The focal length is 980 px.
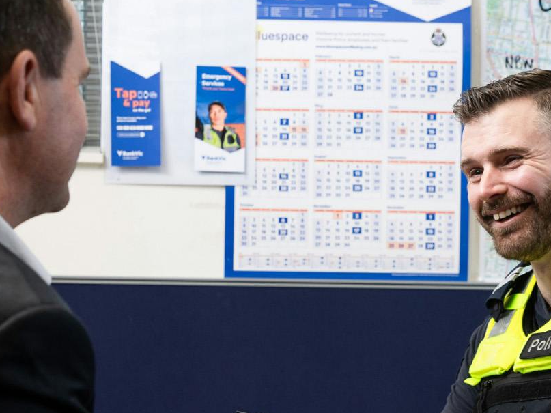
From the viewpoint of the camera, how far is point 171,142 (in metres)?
2.46

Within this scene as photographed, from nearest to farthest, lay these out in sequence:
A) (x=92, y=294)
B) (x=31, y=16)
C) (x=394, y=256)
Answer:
(x=31, y=16) < (x=92, y=294) < (x=394, y=256)

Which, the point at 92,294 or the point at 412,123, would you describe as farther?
the point at 412,123

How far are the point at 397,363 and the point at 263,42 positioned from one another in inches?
35.1

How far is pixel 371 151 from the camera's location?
251 centimetres

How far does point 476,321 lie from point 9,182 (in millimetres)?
1436

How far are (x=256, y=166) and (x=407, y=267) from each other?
45 centimetres

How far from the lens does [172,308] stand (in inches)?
83.2

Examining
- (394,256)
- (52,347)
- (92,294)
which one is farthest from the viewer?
(394,256)

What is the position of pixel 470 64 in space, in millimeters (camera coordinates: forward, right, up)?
(2539, 491, 359)

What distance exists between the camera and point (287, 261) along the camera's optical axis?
2.45 m

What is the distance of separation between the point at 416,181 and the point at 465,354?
0.73 metres

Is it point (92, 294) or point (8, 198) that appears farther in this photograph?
point (92, 294)

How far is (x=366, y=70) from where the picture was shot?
253cm

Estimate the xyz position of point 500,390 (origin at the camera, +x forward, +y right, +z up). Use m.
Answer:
(1.57, 0.36, -0.29)

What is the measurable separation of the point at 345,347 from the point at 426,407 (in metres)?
0.22

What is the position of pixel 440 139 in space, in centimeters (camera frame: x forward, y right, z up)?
(252, 42, 17)

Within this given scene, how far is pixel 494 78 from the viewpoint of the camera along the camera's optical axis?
99.4 inches

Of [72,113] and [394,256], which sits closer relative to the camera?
[72,113]

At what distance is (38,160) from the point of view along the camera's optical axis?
92cm

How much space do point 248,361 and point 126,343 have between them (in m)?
0.27

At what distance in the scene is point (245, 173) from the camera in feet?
8.09

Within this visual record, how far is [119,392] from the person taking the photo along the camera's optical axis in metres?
2.09
